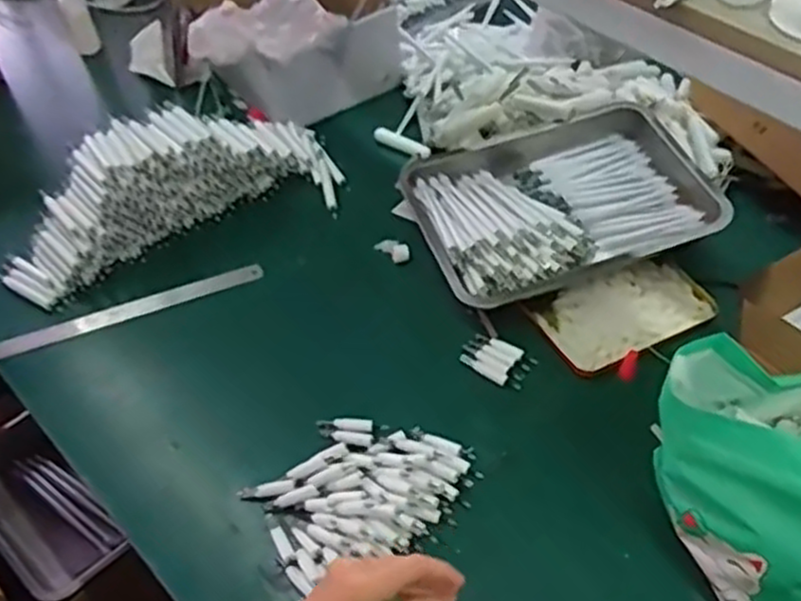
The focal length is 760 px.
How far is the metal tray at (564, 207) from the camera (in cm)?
96.3
